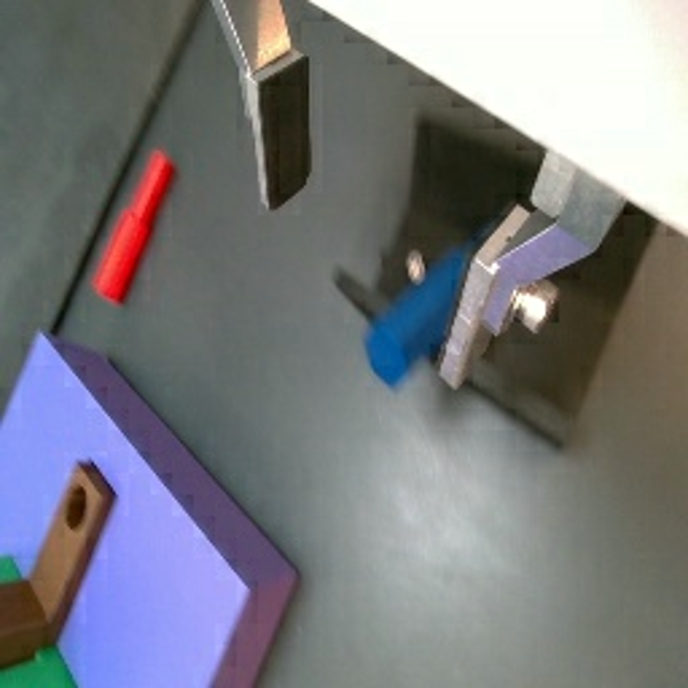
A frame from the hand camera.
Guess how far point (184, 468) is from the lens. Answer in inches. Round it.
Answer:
~10 in.
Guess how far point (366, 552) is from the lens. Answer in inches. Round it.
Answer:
~9 in.
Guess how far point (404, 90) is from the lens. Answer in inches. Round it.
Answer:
~11 in.
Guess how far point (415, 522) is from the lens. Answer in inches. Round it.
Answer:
~9 in.
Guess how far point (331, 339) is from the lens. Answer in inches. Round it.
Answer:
~11 in.
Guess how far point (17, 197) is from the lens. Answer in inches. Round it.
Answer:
~14 in.
